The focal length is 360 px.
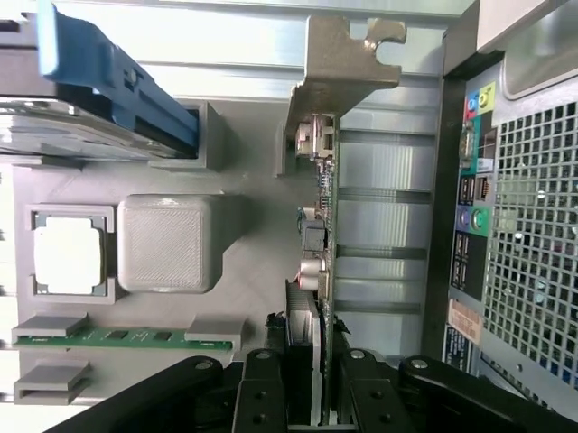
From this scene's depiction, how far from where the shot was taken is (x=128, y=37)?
0.239m

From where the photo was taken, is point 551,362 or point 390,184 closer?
point 551,362

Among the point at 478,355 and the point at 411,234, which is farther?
the point at 411,234

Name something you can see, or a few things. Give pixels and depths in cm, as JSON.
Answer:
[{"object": "silvery bracket", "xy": [344, 67], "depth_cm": 8.7}]

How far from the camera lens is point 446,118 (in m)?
0.225

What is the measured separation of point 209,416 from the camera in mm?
96

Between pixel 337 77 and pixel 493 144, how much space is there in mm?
144

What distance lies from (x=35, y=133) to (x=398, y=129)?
0.677 feet

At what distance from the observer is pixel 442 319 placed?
23.6cm

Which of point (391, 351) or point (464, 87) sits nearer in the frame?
point (464, 87)

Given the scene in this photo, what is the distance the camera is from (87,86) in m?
0.089

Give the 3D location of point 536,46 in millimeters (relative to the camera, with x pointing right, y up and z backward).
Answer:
(126, 88, -178)

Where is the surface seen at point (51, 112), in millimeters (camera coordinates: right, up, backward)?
(-65, 30, -97)

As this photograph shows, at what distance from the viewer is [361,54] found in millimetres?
87

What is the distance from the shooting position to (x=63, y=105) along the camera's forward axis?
0.093 meters

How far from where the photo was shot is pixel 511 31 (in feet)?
0.535

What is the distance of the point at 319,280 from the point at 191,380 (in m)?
0.059

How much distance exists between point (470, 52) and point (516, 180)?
0.251 feet
